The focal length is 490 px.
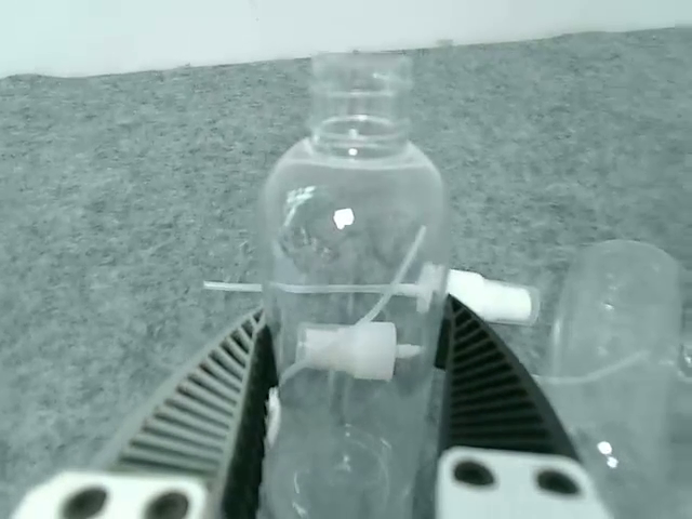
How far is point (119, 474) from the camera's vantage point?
0.249 feet

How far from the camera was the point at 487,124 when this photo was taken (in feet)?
0.950

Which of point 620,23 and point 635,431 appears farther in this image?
point 620,23

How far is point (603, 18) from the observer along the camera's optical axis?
1.226 ft

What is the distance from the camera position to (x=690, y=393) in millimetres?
183

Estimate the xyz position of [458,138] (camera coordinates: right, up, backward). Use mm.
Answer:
(70, 67, -280)

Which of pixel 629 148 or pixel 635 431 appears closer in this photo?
pixel 635 431

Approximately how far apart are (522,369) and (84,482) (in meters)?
0.082

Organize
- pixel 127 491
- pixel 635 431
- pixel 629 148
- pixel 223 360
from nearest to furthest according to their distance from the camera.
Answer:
pixel 127 491 < pixel 223 360 < pixel 635 431 < pixel 629 148

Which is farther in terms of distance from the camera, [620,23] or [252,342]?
[620,23]

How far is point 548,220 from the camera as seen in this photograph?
24.2 cm

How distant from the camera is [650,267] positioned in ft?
0.708

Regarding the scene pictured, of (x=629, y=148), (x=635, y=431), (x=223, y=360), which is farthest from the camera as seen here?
(x=629, y=148)

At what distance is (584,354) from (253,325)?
0.448ft

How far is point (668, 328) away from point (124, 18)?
0.392 metres

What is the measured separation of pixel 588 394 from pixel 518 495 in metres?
0.130

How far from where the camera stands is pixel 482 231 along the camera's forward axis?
0.235 meters

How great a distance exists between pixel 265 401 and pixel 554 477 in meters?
0.060

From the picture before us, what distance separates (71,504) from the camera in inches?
2.75

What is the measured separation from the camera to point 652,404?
17.9 centimetres

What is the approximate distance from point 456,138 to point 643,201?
10.1 cm

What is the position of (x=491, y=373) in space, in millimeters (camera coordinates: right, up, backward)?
(32, -24, -102)

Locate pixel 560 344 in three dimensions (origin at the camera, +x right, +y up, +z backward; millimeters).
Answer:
(89, -35, -195)
